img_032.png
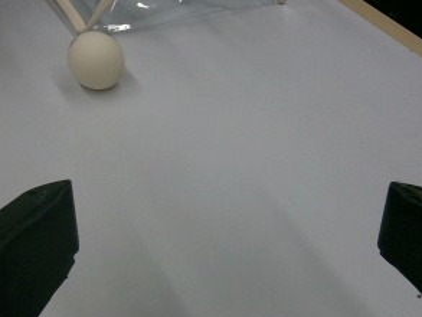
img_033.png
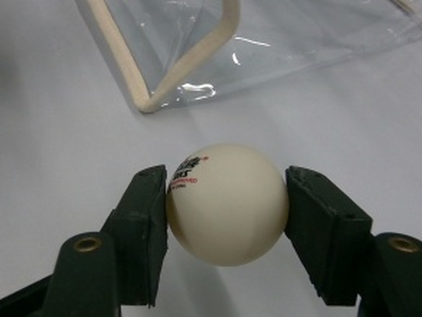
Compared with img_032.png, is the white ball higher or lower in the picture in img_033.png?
lower
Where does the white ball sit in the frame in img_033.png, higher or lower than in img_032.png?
lower
